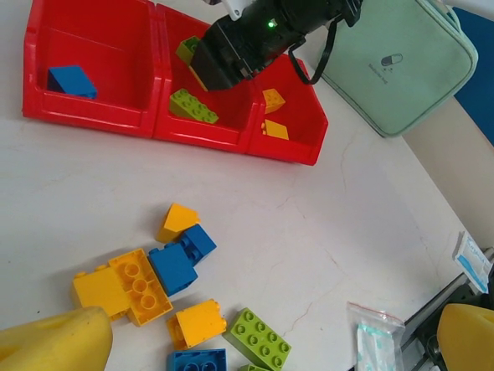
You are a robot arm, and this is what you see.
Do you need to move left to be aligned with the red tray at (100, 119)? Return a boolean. True
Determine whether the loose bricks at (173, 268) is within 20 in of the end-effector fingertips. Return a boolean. True
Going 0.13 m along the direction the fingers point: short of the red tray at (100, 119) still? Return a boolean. True
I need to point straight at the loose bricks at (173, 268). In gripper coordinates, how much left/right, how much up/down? Left 3.5 in, then down 4.5 in
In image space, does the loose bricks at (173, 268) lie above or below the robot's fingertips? Above
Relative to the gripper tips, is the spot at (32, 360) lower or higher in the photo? Lower
